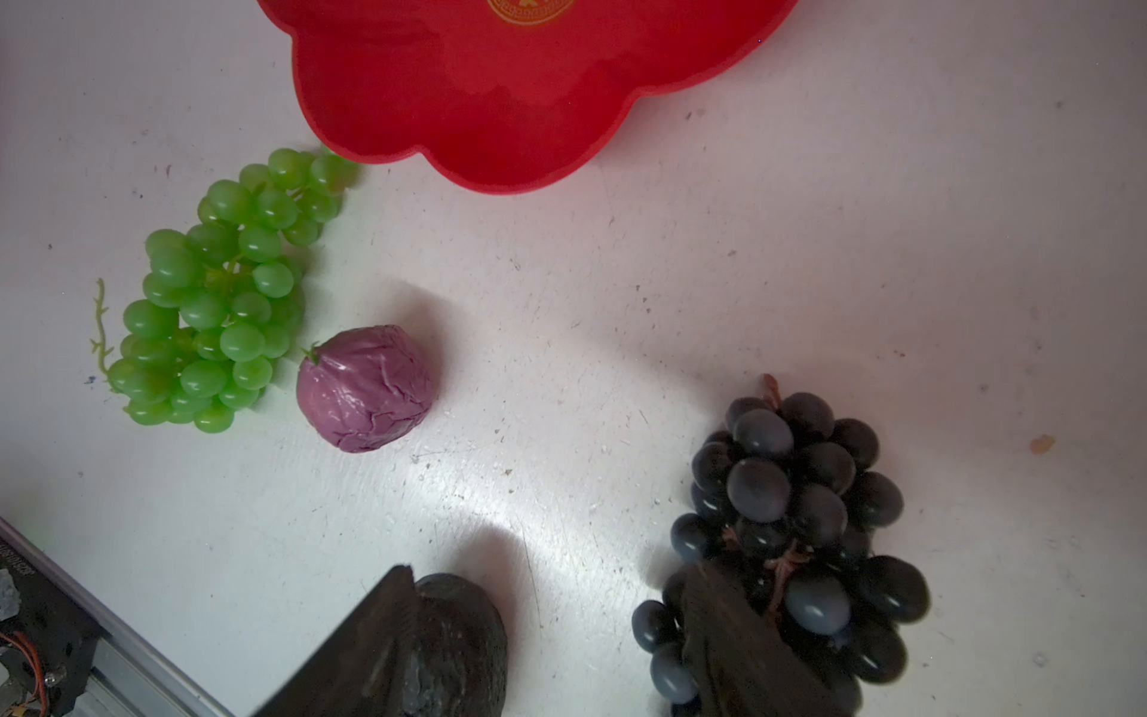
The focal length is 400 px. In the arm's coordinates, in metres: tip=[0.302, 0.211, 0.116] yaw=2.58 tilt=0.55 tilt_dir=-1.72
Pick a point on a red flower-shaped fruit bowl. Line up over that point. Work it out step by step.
Red flower-shaped fruit bowl: pixel (503, 88)
Where the gripper would land: (611, 477)
Offset right in the picture ≈ -0.055 m
Offset up in the picture ≈ 0.184 m
Picture right, in the arm's axes = (cos(yaw), sin(yaw)) = (cos(2.58), sin(2.58)) = (-0.846, 0.533)
Picture up, in the arm's axes = (-sin(yaw), cos(yaw)) = (-0.533, -0.846)
Move = offset right × picture right + offset up × picture up = -0.055 × (-0.846, 0.533) + 0.184 × (-0.533, -0.846) = (-0.052, -0.185) m
Goal = tip + move = (0.302, 0.211) + (-0.052, -0.185) = (0.250, 0.026) m
Distance to move = √((-0.052)² + (-0.185)²) = 0.192 m
Lined up already (within 0.02 m)? 0.192 ≥ 0.02, so no
